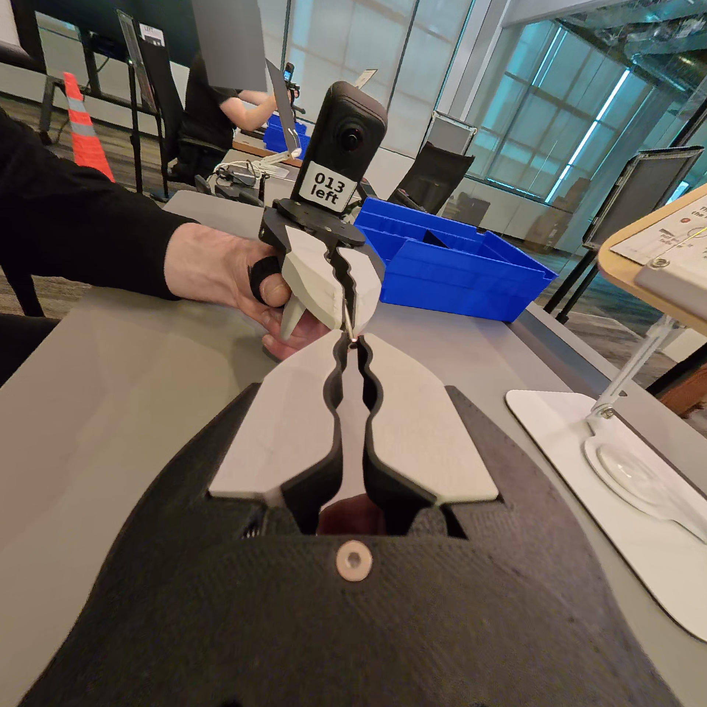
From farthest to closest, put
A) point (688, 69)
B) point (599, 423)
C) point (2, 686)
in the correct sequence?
point (688, 69)
point (599, 423)
point (2, 686)

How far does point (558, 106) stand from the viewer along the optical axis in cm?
442.1

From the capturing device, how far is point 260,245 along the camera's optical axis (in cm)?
25.0

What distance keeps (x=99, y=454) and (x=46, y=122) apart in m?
4.14

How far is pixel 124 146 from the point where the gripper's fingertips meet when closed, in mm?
4430

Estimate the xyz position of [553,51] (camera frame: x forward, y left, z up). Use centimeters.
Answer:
(400.9, -270.5, 408.3)

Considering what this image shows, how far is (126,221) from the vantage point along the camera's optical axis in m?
0.27

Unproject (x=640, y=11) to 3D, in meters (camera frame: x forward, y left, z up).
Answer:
(3.108, -3.008, 3.583)

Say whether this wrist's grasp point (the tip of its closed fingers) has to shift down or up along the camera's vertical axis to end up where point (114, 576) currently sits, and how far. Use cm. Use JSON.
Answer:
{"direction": "down", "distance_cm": 4.6}

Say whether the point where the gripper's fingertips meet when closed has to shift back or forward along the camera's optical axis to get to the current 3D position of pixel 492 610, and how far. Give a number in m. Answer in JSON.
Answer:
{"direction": "back", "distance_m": 0.100}

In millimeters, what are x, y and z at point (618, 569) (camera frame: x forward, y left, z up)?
(219, -195, -159)

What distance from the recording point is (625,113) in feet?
14.84

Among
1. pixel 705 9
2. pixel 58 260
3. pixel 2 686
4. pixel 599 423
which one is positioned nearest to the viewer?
pixel 2 686

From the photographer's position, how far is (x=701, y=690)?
174mm

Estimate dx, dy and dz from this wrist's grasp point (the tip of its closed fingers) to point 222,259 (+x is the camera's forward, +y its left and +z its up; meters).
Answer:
(0.134, 0.124, 0.081)

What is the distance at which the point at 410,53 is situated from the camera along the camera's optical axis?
398.8 centimetres

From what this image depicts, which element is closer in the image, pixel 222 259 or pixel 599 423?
pixel 222 259

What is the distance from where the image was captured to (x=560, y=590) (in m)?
0.05

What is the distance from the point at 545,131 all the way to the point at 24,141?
20.801 ft

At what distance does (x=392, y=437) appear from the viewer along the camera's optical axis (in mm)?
78

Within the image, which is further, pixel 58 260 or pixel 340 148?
pixel 58 260

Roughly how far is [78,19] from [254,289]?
4.24m

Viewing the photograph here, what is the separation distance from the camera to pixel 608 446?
1.026 feet

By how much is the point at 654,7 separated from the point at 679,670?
5.45 m

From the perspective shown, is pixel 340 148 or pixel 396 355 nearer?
pixel 396 355

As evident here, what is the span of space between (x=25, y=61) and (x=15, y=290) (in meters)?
0.38

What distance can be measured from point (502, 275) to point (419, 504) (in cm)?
46.1
